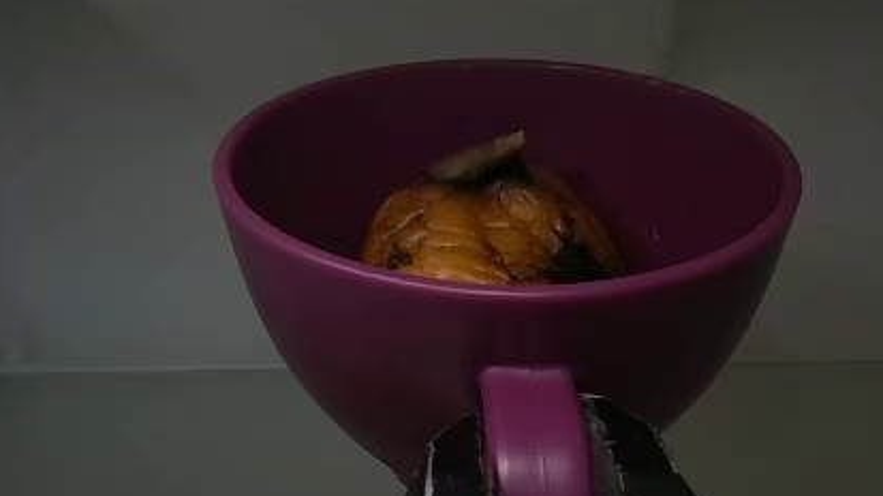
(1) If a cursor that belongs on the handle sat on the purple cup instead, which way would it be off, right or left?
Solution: left
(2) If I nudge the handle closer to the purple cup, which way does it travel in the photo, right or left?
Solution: left
